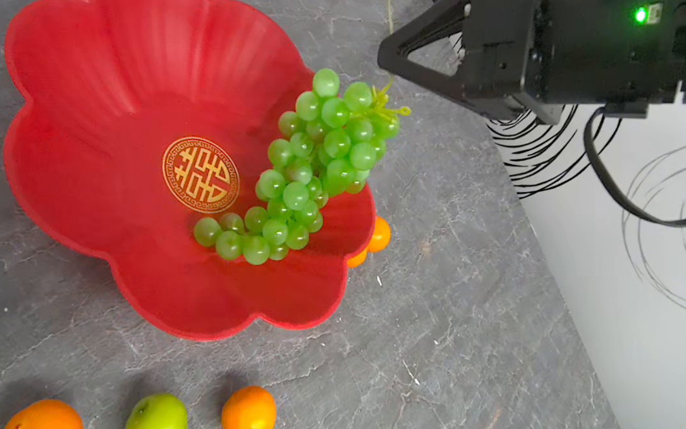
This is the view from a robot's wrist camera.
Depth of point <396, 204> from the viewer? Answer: 46.2 centimeters
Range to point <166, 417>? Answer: 22.2 centimeters
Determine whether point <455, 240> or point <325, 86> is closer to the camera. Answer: Point <325, 86>
